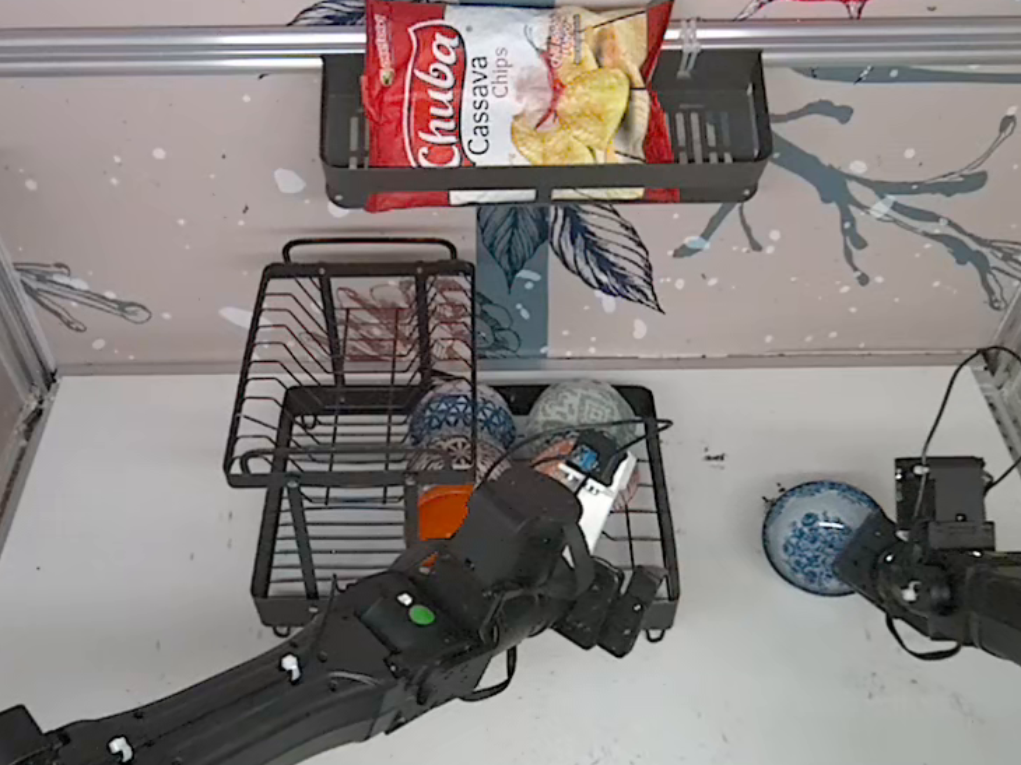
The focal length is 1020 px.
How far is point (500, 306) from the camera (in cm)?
124.7
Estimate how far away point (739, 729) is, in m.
0.940
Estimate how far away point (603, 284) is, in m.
1.229
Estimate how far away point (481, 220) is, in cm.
115.3
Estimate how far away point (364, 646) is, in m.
0.563
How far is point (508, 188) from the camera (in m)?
0.928
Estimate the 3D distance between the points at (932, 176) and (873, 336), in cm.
22.4
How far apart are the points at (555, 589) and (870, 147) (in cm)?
68.8
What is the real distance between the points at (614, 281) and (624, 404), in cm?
20.8
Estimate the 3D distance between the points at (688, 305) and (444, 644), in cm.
77.2
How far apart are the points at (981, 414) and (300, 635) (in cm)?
96.8
